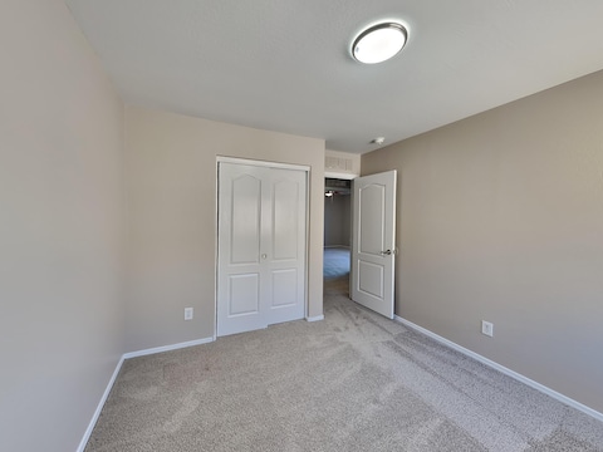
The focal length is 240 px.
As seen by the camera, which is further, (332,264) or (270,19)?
(332,264)

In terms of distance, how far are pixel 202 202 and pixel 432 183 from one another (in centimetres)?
257

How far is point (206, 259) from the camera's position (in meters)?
2.52

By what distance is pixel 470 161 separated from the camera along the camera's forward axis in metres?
2.56

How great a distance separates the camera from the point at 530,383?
6.97 ft

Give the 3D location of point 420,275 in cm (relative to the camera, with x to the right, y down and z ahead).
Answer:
(138, 59, 302)

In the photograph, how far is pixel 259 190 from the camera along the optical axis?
2818 mm

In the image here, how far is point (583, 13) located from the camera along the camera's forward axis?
1348mm

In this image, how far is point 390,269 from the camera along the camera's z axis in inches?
127

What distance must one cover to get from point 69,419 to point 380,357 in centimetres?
231

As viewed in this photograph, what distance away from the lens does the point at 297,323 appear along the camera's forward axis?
9.99ft

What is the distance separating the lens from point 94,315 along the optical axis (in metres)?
1.49

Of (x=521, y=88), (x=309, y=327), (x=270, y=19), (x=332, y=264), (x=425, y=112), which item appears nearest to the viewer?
(x=270, y=19)

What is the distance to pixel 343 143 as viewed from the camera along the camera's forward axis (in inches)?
131

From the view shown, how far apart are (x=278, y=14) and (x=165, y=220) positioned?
1937 mm

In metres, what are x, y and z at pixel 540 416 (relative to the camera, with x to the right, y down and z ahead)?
(1.63, 1.31, 1.81)

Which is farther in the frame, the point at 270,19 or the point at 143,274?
the point at 143,274

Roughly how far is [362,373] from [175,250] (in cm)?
209

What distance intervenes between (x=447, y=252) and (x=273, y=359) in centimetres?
213

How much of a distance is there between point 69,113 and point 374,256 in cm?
331

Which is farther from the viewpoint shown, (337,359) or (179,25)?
(337,359)

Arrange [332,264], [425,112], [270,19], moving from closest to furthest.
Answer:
1. [270,19]
2. [425,112]
3. [332,264]

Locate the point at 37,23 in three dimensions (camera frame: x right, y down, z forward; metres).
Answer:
(-1.11, -0.84, 0.93)
